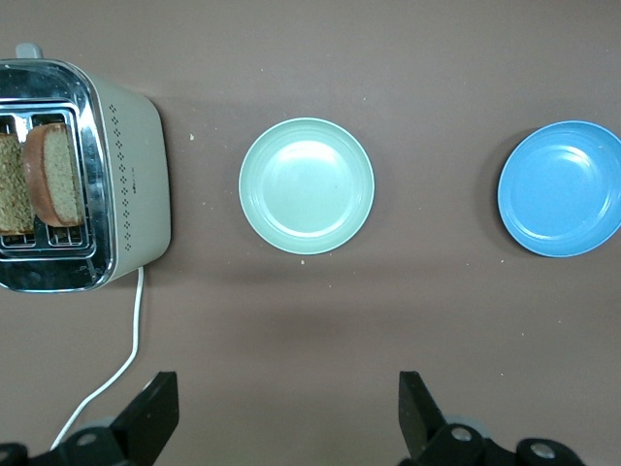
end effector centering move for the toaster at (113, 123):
left 21 cm, up 17 cm
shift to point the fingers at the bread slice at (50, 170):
left 25 cm, up 11 cm
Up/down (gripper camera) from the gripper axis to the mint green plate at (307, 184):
up
